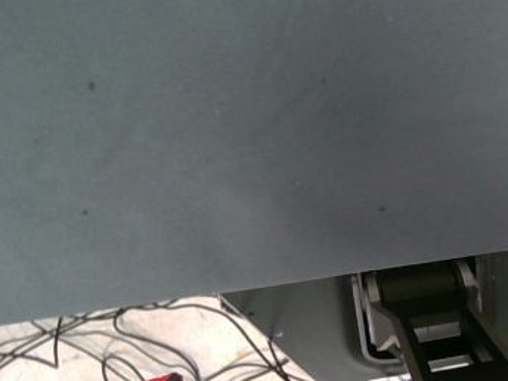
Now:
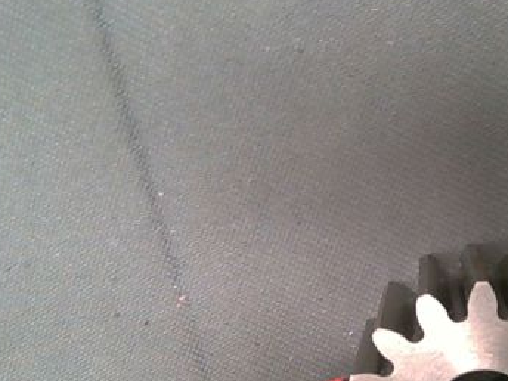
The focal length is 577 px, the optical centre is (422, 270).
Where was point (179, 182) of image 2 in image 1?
out of view
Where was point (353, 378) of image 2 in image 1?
moved
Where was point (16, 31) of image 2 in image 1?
out of view
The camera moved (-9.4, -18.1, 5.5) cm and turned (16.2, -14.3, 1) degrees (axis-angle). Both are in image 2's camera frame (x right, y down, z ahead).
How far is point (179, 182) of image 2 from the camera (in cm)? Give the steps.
Match in image 1: out of view, so can't triangulate
Estimated depth ~ 10.4 cm
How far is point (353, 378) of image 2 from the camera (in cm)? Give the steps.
Match in image 1: it moved, so can't triangulate
Estimated depth ~ 8.2 cm
